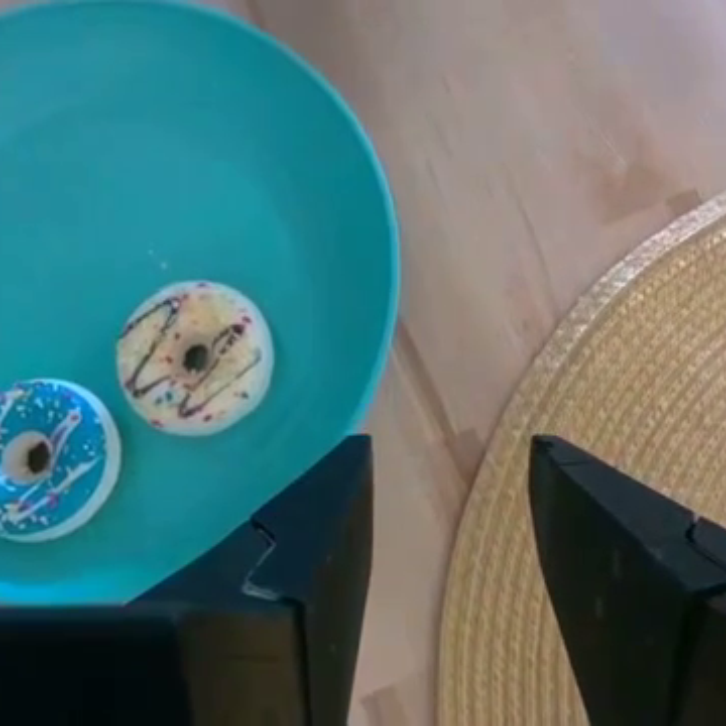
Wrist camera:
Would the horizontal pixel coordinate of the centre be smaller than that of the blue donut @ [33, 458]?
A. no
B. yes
A.
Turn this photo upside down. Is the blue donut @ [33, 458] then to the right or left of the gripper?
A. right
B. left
A.
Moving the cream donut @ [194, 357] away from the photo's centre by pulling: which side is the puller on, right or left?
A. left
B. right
A.
